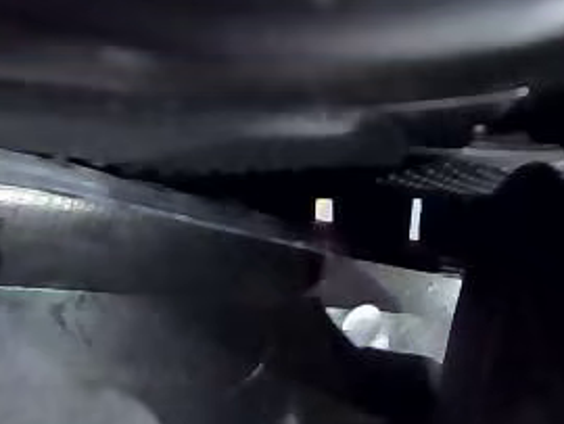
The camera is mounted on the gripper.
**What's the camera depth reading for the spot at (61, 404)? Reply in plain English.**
Somewhere near 0.094 m.

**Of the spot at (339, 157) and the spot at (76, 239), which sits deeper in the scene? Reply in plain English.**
the spot at (76, 239)

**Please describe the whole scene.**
The view is dark and blurry, with large grey and black shapes filling most of it. A broad, dull grey surface slopes down from the left, and dark shapes cover the right side. Through the gap between them there is a lighter patch and some small bright spots against black.

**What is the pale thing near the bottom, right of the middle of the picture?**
It is a small, rounded white object, but it is too blurry to say exactly what it is.

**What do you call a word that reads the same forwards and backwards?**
A palindrome

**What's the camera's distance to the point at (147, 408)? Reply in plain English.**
Somewhere near 0.098 m.

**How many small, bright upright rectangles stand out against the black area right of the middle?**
There are two small bright rectangles.

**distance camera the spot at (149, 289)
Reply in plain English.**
0.095 m, roughly.

